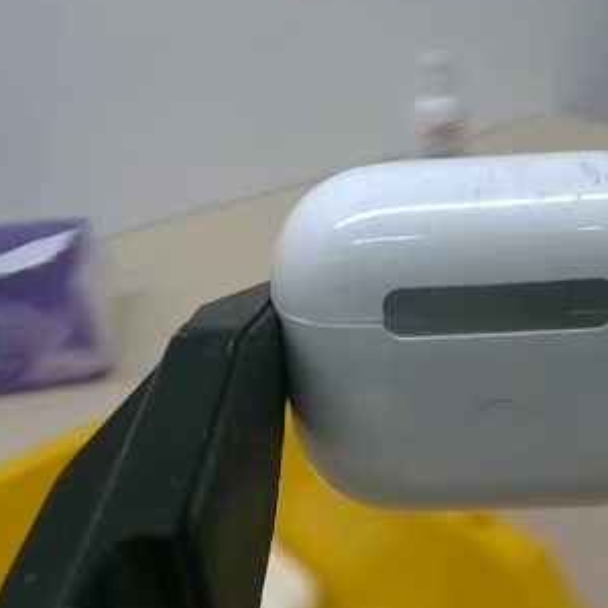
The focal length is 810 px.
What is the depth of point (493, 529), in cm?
20.6
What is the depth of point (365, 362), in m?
0.086
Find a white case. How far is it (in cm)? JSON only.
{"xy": [497, 242], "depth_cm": 8.2}
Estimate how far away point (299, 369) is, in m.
0.089
